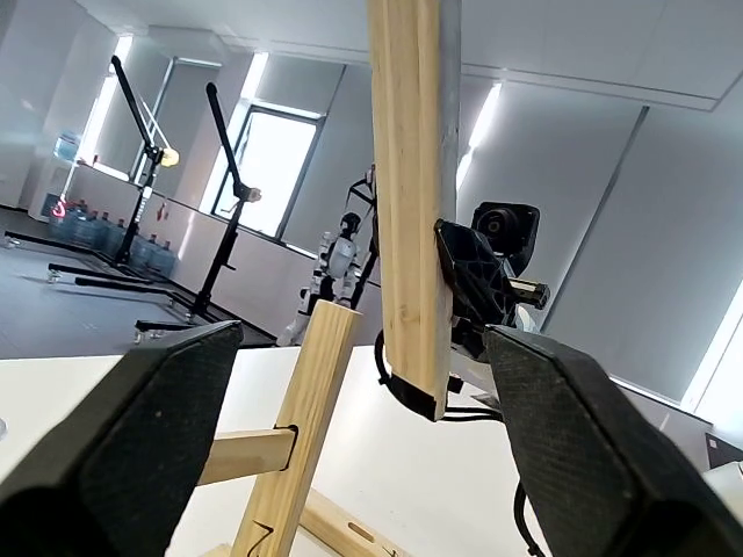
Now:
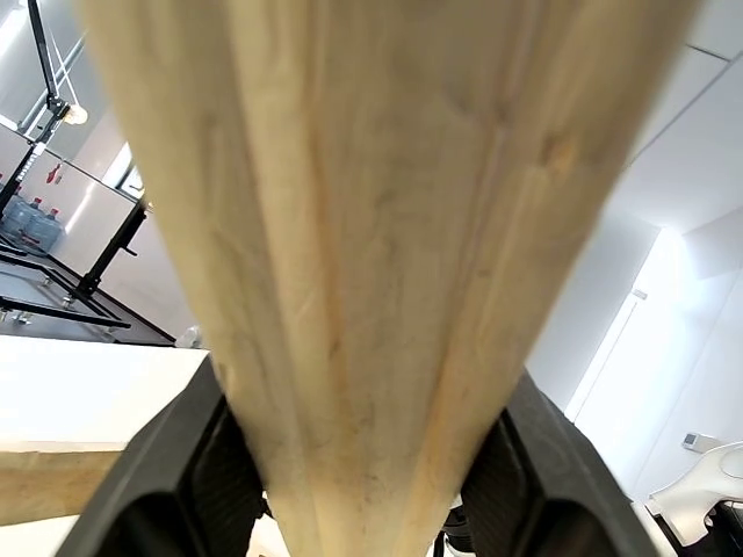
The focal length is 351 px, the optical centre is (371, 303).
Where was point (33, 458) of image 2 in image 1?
hidden
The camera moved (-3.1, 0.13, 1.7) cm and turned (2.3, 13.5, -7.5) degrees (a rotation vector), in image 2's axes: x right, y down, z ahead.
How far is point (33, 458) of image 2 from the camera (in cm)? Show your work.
Match in image 1: hidden, so can't triangulate
Depth by eye: about 25.1 cm
